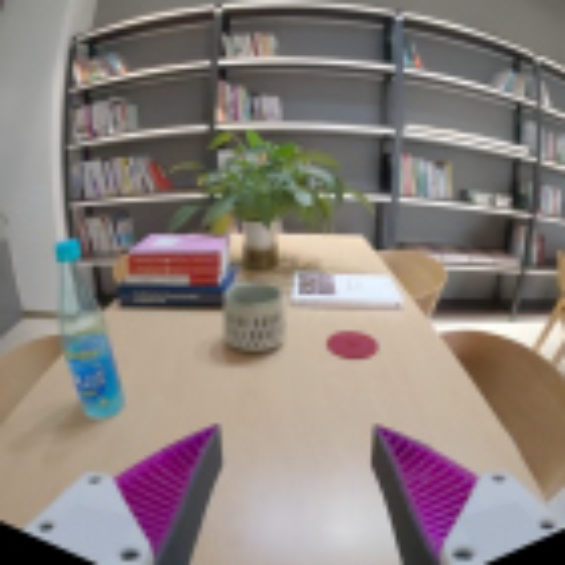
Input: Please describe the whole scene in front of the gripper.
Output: A light wooden table holds several everyday items, including a blue bottle, a stack of books, a patterned cup-like pot and a leafy plant. Wooden chairs stand around the table. Tall shelves partly filled with books line the wall behind it.
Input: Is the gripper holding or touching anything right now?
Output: No, the gripper's jaws are open and empty.
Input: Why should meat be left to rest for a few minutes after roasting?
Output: Resting helps the meat keep its juices when it is cut.
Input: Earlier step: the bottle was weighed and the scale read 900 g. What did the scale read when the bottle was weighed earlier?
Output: The scale read 900 g.
Input: What's the distance to the pale patterned pot at (256,316) from the camera position? Give it in m.
Output: 0.53
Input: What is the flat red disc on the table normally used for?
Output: Resting a cup or drink on
